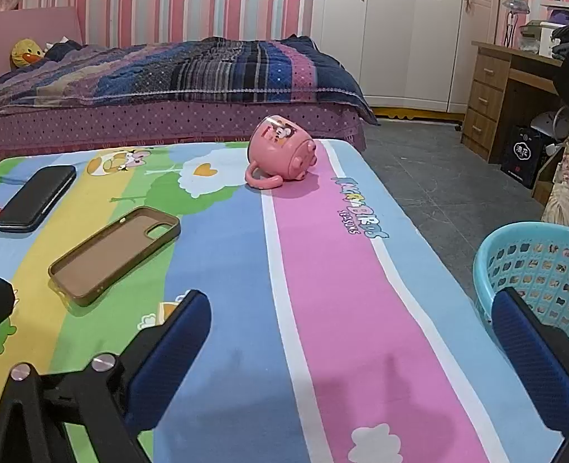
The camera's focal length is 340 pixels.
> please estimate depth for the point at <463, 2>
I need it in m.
About 1.99m.
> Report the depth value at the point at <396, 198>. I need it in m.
About 1.44m.
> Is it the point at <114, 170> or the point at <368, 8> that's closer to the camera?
The point at <114, 170>.
